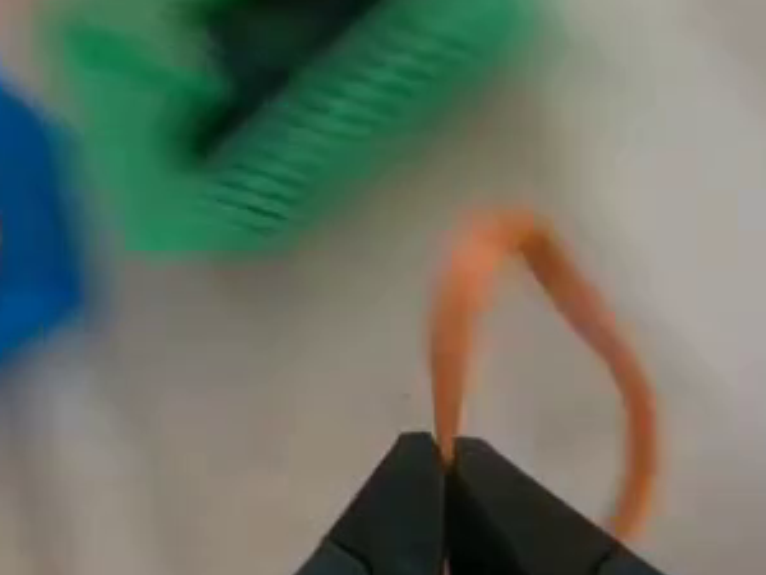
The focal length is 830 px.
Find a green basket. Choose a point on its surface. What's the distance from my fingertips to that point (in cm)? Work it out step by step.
Where the fingertips would meet: at (452, 469), depth ≈ 10.9 cm
Green basket: at (220, 182), depth ≈ 26.1 cm
Forward = object depth - fingertip depth = 26.1 - 10.9 = 15.2 cm
Right of the fingertips ≈ -5.8 cm
Down from the fingertips ≈ -6.4 cm
Straight-line distance = √(forward² + right² + down²) = √(15.2² + (-5.8)² + (-6.4)²) = 17.5 cm
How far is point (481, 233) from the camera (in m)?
0.249
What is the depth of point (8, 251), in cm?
31.0
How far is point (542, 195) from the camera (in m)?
0.243
